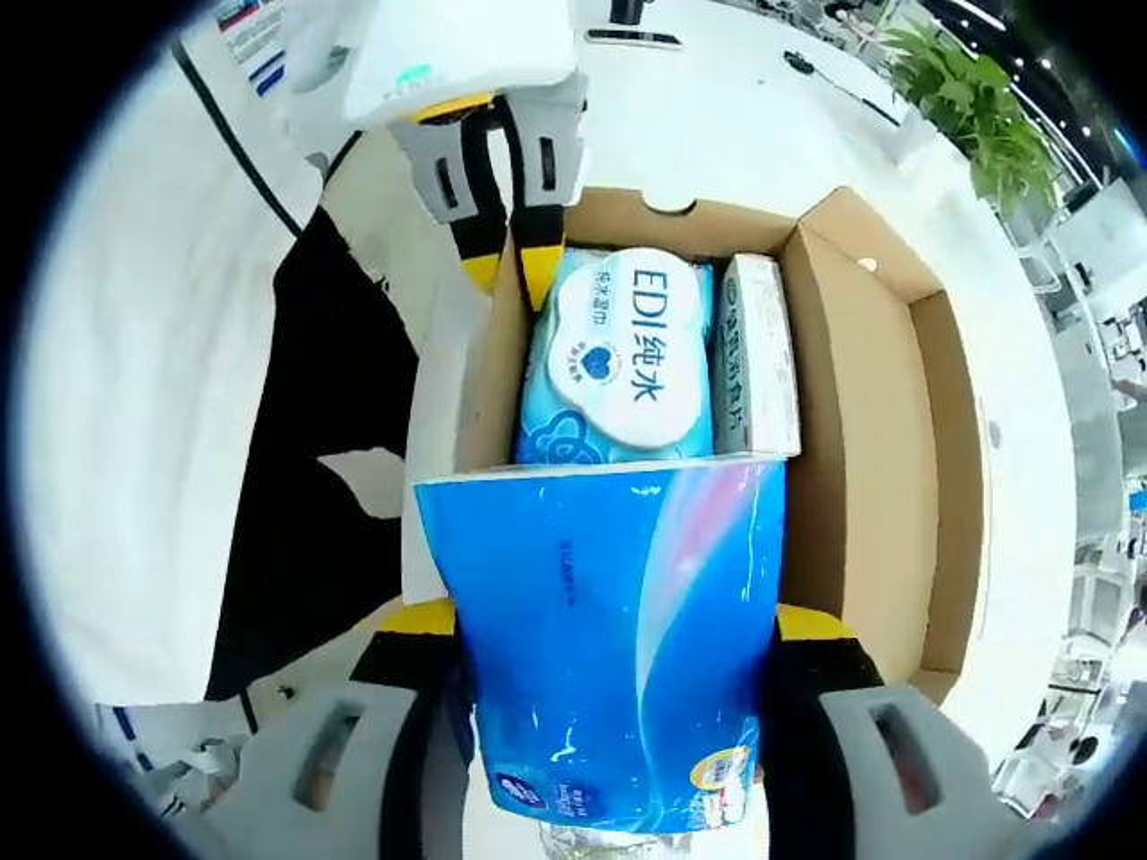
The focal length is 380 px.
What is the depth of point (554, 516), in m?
0.080
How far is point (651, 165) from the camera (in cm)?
28.6
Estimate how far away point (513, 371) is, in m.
0.182
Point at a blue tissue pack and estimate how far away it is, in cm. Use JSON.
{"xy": [615, 586], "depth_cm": 7.9}
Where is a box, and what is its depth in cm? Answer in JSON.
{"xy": [886, 475], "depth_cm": 15.9}
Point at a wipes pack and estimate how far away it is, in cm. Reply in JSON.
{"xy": [615, 393], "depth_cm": 17.1}
